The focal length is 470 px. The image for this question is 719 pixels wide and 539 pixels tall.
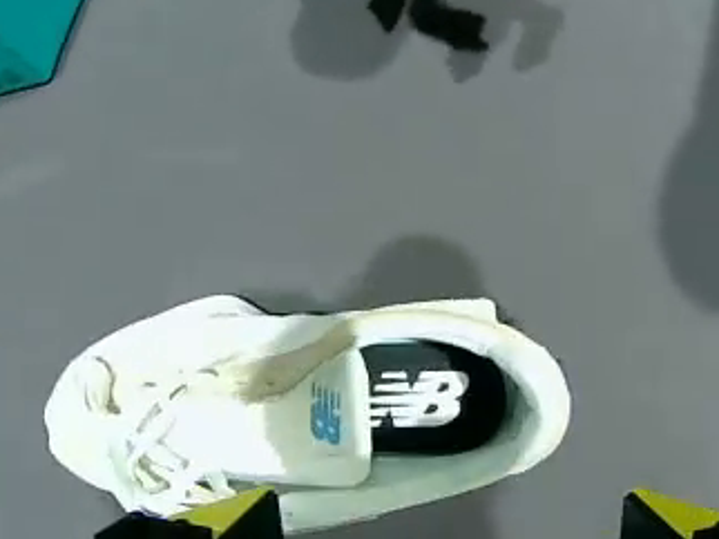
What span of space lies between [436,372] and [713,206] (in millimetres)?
252

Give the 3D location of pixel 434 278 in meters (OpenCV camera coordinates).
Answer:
(0.045, 0.005, 0.282)

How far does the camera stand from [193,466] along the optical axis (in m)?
0.197

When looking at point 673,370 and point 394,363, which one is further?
point 673,370

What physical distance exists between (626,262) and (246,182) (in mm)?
252

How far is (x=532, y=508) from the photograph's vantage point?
26.6cm

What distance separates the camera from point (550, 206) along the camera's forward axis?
0.284 metres

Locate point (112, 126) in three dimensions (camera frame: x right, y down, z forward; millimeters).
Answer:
(-182, -105, 298)

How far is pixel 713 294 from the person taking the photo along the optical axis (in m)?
0.277

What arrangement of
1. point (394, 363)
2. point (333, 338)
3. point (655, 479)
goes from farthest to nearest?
point (655, 479) > point (394, 363) > point (333, 338)

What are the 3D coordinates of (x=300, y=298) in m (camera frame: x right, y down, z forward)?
(-0.036, 0.017, 0.282)

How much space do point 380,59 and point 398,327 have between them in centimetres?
19.3

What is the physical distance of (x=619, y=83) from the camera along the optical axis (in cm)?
29.3

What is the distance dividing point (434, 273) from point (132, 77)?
0.861 ft

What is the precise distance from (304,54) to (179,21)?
110mm

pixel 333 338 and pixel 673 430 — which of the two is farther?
pixel 673 430

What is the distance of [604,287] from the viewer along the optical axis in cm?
27.9

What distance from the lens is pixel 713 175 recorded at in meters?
0.285

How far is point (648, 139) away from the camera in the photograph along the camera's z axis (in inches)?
11.34

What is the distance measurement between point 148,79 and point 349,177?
172 millimetres

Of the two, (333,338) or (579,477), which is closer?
(333,338)

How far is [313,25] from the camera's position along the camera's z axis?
0.986 feet

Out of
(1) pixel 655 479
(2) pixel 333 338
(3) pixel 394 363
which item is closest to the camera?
(2) pixel 333 338
